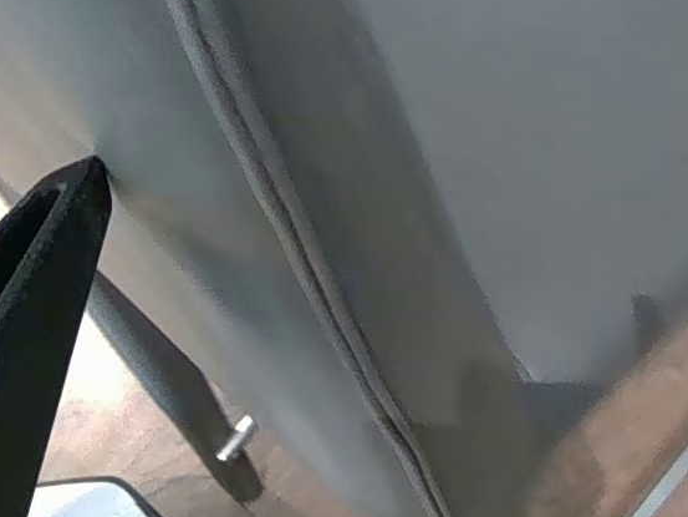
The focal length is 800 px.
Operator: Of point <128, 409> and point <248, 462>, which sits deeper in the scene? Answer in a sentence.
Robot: Of point <128, 409> and point <248, 462>, the more distant from the viewpoint is point <128, 409>.
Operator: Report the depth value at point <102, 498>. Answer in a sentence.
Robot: Point <102, 498> has a depth from the camera of 27.0 inches.
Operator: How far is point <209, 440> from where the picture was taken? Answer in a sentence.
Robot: The range from the camera to point <209, 440> is 28.3 inches.
